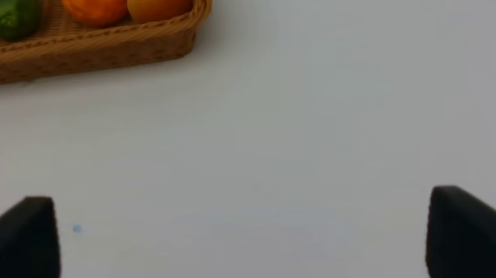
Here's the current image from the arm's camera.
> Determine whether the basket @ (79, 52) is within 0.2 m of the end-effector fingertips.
Nope
